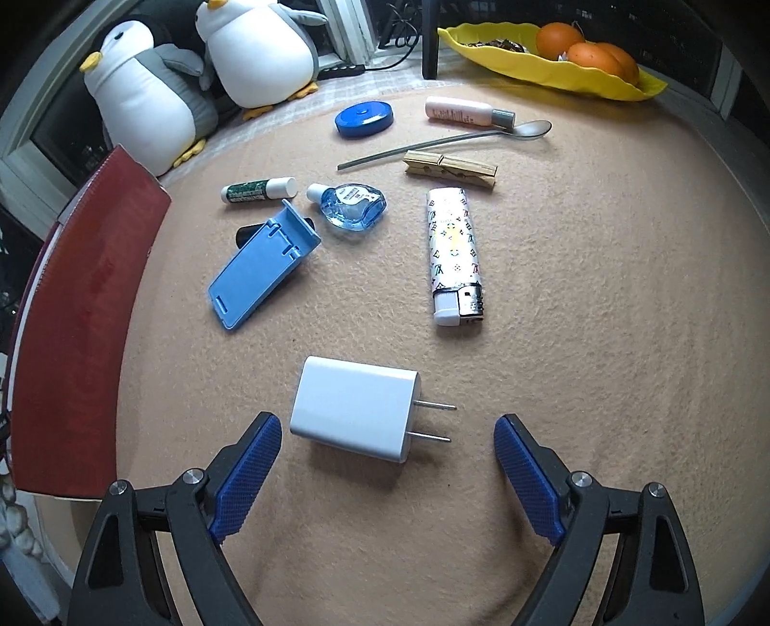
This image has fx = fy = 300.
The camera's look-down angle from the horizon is 63 degrees.
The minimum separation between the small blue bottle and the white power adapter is 7.6 centimetres.
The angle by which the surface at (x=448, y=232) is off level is 2 degrees.
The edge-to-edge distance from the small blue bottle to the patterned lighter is 2.3 centimetres.
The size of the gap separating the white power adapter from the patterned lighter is 2.8 centimetres.
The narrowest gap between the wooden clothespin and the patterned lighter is 1.6 centimetres.
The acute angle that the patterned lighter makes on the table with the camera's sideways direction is 88 degrees.
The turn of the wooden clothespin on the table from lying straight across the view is 25 degrees.
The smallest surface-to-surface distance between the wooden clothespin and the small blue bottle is 3.5 centimetres.
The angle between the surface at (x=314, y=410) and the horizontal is 1 degree.
